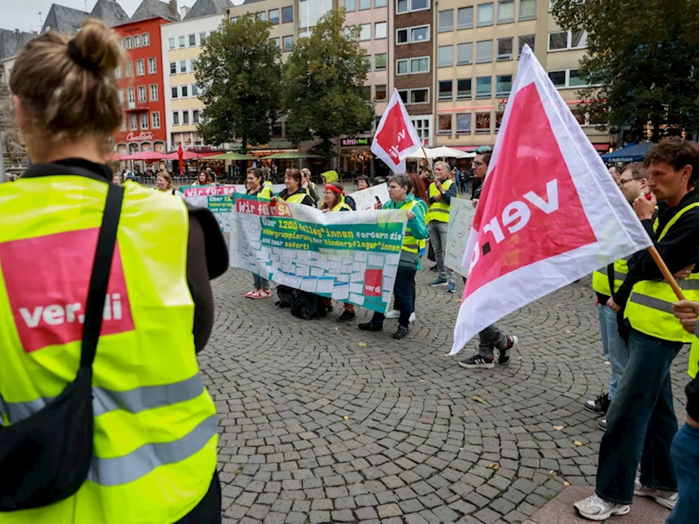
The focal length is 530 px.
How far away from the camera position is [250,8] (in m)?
56.0

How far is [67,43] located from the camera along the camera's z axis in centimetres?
131

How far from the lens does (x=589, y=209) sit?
2296 millimetres

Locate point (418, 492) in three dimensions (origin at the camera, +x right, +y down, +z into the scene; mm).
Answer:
(451, 1512, 3478)

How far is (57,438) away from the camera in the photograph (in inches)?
46.5

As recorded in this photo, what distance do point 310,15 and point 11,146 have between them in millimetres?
46023

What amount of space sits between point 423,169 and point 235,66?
33.5 m

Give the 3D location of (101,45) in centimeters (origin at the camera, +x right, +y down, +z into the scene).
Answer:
(-62, -54, 130)

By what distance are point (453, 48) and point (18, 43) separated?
6605 cm

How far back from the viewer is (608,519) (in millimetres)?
3206

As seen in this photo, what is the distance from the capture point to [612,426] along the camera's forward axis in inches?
122

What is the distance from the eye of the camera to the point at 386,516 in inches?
126

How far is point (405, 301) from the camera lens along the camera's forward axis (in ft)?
22.0

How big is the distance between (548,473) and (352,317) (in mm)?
4176

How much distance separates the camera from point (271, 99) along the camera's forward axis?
4664 cm

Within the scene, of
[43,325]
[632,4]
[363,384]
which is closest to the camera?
[43,325]

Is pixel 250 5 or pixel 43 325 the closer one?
pixel 43 325

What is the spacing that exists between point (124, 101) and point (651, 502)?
3710mm

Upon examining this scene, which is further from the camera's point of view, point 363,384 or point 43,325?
point 363,384

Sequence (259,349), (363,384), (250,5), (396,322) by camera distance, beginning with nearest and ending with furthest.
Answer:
(363,384) < (259,349) < (396,322) < (250,5)

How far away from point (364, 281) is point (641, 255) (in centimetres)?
406

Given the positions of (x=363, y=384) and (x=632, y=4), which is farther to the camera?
(x=632, y=4)

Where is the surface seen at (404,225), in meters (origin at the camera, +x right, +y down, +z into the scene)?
(0.67, -0.44, 6.47)
